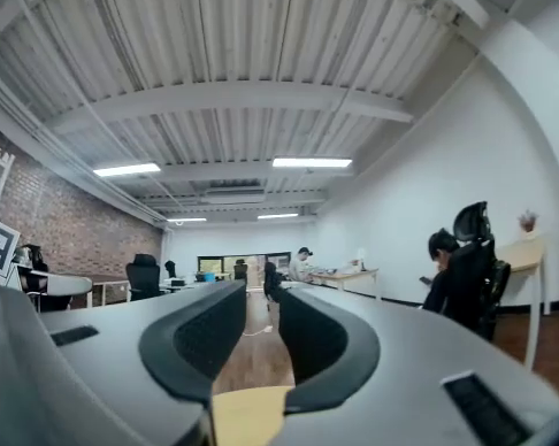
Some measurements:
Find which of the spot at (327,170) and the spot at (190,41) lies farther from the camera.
The spot at (327,170)
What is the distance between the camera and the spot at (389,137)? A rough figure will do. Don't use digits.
Two hundred thirty-eight centimetres
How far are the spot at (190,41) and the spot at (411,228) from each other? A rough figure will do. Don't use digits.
Three hundred forty-nine centimetres
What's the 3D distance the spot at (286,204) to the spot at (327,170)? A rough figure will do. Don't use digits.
One hundred seventy-four centimetres
